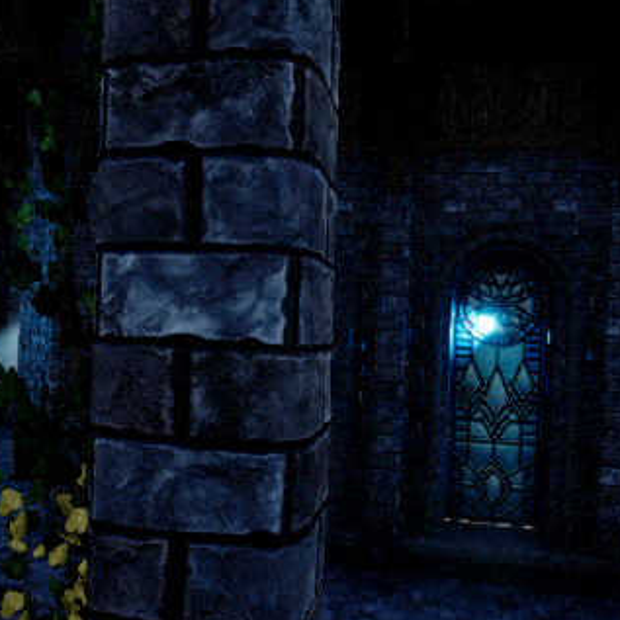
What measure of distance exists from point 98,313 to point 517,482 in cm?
854

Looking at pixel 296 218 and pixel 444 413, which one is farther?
pixel 444 413

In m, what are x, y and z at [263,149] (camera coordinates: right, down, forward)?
(-0.10, -0.32, 1.27)

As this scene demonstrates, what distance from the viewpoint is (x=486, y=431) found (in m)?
8.90

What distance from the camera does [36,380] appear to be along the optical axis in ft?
41.8

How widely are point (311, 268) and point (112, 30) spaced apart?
0.67 meters

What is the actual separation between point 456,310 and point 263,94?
26.5 feet

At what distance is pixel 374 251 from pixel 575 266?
2.69 m

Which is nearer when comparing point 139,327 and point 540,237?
point 139,327

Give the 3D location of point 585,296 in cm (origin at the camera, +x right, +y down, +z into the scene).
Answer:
(365, -17, 838)

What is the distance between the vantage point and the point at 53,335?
920 centimetres

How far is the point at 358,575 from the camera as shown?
8.48 m

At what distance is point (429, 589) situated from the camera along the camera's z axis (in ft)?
26.7

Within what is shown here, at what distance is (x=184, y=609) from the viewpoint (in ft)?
4.13

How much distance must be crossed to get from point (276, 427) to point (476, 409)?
8.15 metres

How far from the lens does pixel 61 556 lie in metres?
1.43

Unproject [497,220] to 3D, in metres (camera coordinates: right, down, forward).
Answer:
(2.56, -1.22, 8.63)

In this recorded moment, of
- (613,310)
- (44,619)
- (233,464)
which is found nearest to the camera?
(233,464)

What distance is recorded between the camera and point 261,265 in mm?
1264

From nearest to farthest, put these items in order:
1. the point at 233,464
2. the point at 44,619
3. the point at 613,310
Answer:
the point at 233,464 → the point at 44,619 → the point at 613,310

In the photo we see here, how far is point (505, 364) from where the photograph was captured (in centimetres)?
890

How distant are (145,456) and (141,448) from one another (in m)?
0.02

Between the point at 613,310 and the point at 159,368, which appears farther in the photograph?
the point at 613,310
